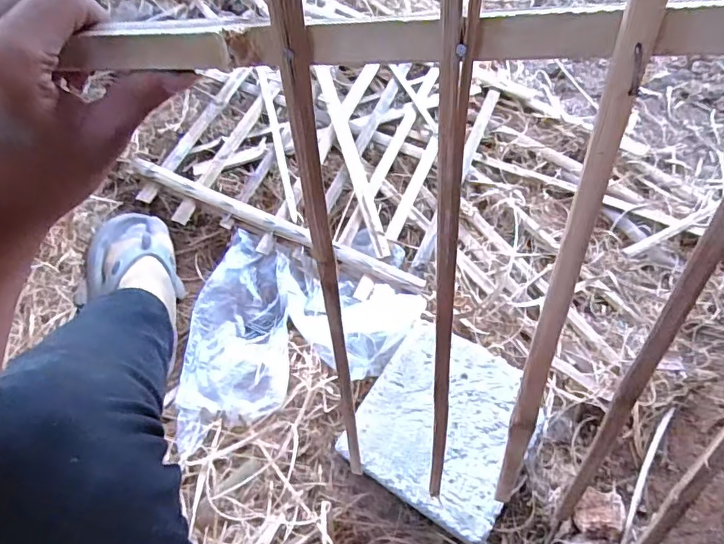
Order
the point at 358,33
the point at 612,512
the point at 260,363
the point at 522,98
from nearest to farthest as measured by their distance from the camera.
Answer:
the point at 358,33 → the point at 612,512 → the point at 260,363 → the point at 522,98

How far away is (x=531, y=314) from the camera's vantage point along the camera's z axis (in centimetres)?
72.1

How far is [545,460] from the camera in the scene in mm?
622

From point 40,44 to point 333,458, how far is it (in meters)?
0.58

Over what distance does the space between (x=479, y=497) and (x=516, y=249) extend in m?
0.37

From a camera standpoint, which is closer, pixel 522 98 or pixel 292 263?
pixel 292 263

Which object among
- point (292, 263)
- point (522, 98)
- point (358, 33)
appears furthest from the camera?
point (522, 98)

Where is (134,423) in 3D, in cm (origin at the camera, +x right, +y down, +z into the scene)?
(-14.0, 9.3, 30.7)

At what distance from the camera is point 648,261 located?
76.9 cm

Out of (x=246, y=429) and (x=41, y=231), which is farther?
(x=246, y=429)

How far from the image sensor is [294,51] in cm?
20.1

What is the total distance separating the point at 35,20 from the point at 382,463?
535 millimetres

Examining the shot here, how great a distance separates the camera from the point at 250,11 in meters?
1.04

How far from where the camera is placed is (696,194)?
80.9 centimetres

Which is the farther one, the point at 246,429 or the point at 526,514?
the point at 246,429

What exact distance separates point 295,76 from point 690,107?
1039 mm

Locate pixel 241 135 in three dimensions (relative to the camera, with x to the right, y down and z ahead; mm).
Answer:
(-209, -238, 870)

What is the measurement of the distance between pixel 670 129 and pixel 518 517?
76.4 cm

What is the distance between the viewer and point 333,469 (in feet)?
2.15

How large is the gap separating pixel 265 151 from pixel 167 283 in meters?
0.29

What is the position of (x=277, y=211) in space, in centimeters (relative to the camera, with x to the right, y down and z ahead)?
(-13.7, -9.8, 81.0)

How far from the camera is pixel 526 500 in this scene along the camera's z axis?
60.1 cm

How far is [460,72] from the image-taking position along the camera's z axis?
0.19 meters
